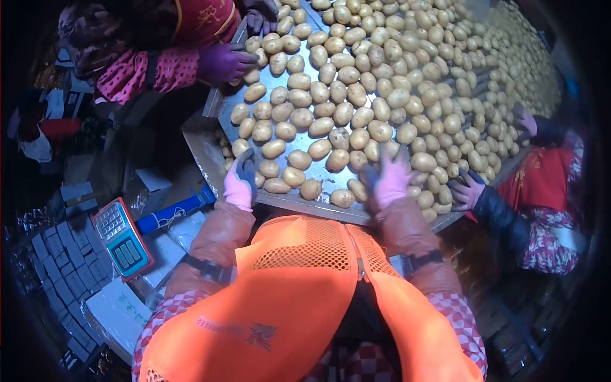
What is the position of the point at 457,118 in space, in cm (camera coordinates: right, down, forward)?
(44.4, -18.5, 39.2)

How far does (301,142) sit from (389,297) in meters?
0.439

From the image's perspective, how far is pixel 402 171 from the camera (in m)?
0.431

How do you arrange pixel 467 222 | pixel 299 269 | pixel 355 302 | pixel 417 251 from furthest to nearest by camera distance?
pixel 467 222 → pixel 417 251 → pixel 299 269 → pixel 355 302

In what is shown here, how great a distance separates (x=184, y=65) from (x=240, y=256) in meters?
0.429

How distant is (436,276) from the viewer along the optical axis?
26.5 cm

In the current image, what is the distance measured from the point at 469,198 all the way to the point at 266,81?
69.5cm

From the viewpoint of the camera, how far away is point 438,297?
21.9cm

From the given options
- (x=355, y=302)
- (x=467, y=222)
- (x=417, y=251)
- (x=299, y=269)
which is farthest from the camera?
(x=467, y=222)

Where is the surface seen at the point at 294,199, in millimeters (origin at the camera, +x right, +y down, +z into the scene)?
(-11, 40, 514)

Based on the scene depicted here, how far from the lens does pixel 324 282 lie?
0.202 m

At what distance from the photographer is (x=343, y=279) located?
0.205 metres

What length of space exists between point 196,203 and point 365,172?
0.847 meters

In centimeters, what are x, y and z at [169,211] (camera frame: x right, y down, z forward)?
(-54.0, 11.4, 68.6)

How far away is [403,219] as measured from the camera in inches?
13.96

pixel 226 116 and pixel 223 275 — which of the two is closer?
pixel 223 275

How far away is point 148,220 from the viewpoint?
577 millimetres

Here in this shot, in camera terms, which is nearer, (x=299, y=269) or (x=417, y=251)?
(x=299, y=269)

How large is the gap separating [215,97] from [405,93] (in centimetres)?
51.3

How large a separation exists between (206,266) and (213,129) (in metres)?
0.694

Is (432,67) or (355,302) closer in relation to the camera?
(355,302)

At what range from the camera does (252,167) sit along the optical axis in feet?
1.491

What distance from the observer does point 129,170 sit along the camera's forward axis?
1.072m
